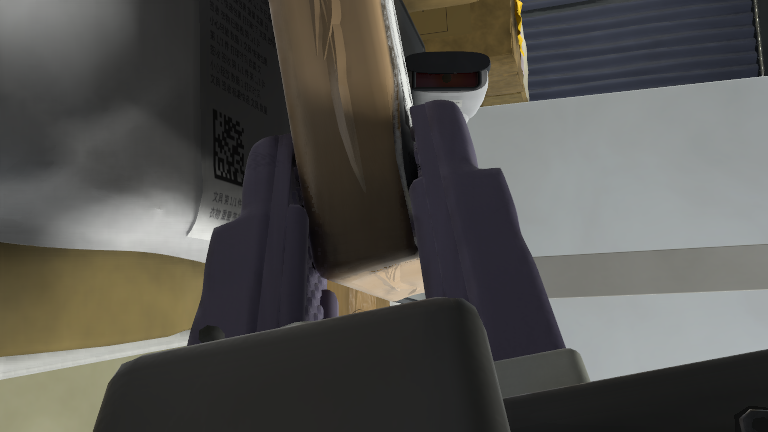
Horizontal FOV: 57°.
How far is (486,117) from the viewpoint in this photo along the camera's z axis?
2.067m

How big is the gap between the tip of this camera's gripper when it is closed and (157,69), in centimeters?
6.1

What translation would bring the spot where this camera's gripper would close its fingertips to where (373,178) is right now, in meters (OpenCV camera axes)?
(0.002, 0.003, -0.019)

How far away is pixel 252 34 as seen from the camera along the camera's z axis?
0.761 feet

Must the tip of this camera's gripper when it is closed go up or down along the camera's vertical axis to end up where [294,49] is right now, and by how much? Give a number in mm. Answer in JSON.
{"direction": "up", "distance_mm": 24}

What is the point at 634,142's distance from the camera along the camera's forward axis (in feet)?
6.421

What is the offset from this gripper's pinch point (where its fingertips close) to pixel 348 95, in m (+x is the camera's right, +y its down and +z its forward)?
(-0.003, -0.014, -0.018)

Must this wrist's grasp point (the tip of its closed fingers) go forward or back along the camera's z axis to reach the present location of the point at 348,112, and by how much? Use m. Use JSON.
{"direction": "back", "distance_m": 0.018}

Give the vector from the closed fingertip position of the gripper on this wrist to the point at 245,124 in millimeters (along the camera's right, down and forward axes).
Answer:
(-40, -19, 63)

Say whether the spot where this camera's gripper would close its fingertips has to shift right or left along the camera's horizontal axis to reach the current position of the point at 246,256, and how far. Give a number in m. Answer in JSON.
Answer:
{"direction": "left", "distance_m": 0.019}

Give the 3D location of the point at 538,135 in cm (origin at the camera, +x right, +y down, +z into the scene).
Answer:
(44.6, -23.2, 202.5)

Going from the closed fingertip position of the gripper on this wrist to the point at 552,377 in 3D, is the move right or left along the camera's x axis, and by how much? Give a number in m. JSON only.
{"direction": "right", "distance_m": 0.024}

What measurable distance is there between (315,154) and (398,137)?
0.063 feet

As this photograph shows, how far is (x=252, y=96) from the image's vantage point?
0.228 meters

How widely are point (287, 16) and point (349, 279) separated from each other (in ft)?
0.182

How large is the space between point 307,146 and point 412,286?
2.97 inches

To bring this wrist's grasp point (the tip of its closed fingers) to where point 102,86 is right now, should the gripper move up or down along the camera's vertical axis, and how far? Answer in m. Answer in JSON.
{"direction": "up", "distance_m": 0.018}

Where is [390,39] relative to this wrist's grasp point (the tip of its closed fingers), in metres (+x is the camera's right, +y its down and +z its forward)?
(0.006, -0.031, 0.005)

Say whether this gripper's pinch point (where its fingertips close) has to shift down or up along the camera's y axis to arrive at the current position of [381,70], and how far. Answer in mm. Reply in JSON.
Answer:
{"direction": "up", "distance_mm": 19}

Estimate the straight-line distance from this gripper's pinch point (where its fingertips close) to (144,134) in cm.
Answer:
5.6
